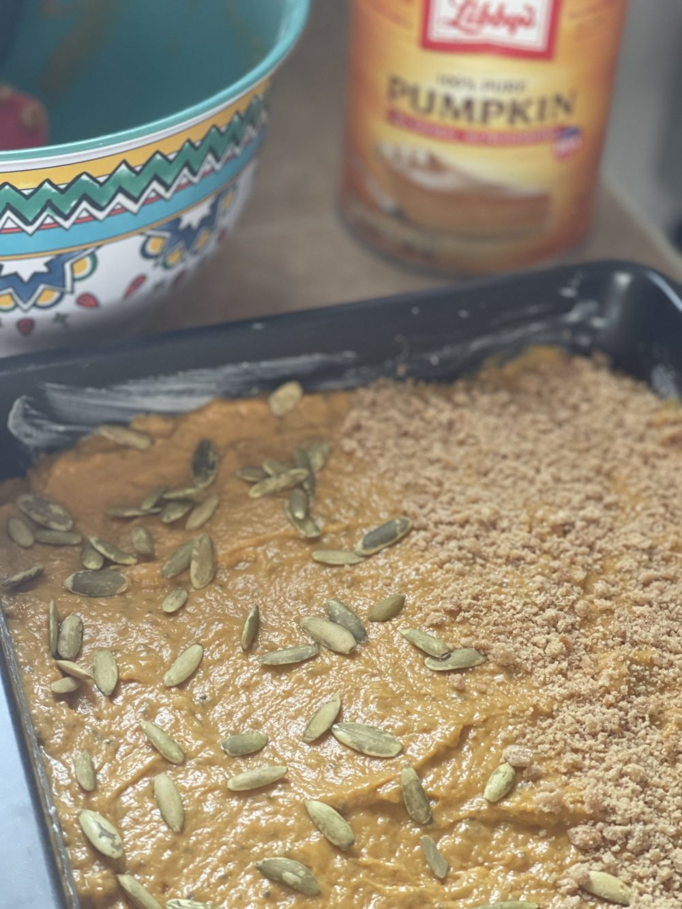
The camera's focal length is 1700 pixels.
What is the true length of the pumpkin seed located at (367, 739), not its size in pixels in cm?
1.3
